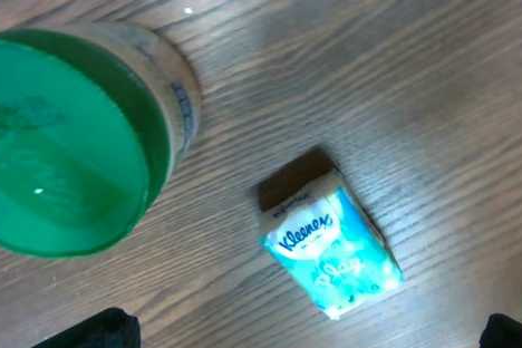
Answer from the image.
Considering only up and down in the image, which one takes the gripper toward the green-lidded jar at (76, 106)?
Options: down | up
up
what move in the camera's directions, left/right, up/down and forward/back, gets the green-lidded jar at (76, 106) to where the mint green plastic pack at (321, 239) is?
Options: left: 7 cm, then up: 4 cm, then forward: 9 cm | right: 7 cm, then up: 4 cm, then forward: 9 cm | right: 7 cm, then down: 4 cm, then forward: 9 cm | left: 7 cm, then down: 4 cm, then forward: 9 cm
right: 7 cm, then down: 4 cm, then forward: 9 cm
